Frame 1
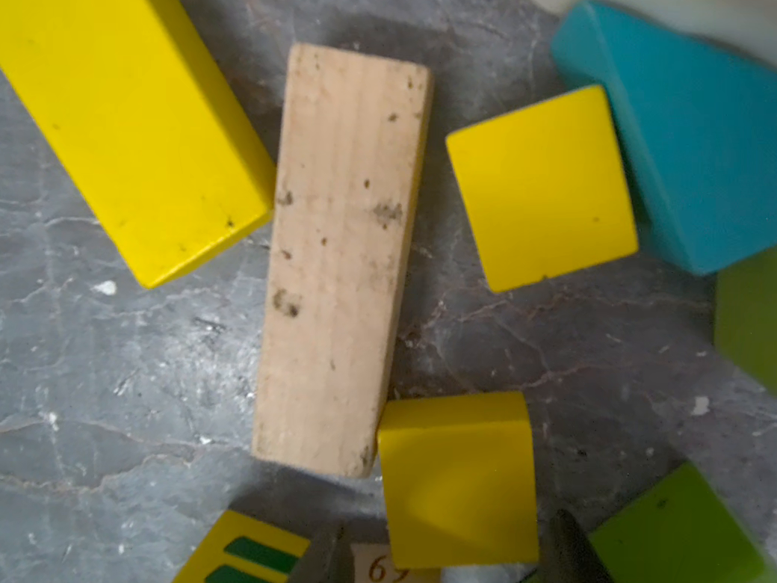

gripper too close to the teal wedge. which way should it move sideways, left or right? Left.
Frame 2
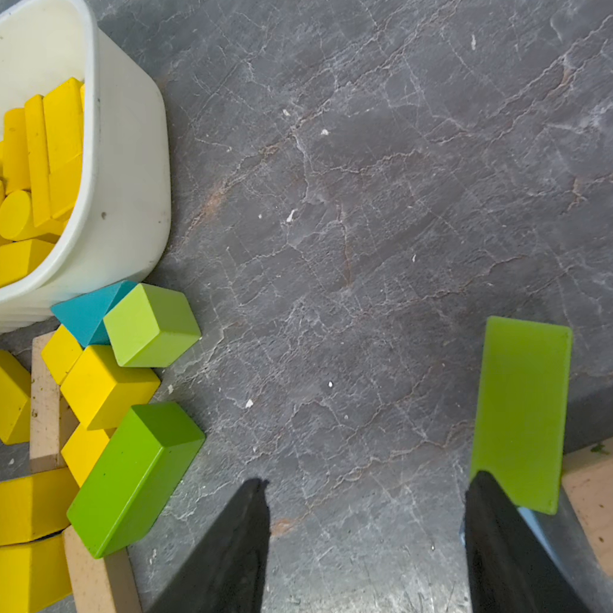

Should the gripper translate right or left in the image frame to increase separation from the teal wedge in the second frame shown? Right.
